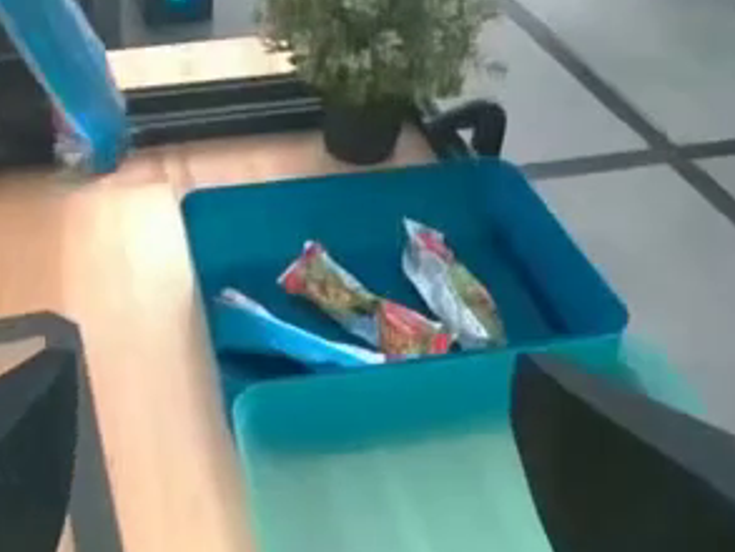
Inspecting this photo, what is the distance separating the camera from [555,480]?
0.337 ft

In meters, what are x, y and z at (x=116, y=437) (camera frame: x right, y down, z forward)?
(-0.156, 0.101, 0.486)

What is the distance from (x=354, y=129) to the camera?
0.681 metres

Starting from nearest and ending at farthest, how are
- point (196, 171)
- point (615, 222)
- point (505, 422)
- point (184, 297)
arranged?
point (505, 422), point (184, 297), point (196, 171), point (615, 222)

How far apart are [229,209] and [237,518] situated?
0.218 metres

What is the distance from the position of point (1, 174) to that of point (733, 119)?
2.345 metres

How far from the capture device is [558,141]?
2360mm

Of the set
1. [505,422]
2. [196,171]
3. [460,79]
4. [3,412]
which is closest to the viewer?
[3,412]

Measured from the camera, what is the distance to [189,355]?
543 millimetres

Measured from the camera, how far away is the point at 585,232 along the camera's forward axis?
2.064m

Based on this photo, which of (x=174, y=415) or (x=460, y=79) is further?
(x=460, y=79)

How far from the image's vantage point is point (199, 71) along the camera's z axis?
80.4 cm

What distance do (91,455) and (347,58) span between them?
333 mm

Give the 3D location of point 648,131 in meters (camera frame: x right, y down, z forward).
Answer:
(0.774, -0.411, 2.444)

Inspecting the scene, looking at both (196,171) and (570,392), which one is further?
(196,171)

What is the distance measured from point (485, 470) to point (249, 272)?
0.721 feet

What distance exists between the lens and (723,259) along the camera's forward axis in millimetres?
2050

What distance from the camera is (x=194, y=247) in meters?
0.576

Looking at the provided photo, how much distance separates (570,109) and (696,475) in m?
2.530

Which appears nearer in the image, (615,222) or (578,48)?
(615,222)

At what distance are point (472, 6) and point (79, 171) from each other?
351mm

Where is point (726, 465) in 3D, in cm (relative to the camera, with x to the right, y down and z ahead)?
(3.1, 1.7, 7.8)

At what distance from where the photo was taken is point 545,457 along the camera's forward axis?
0.106m
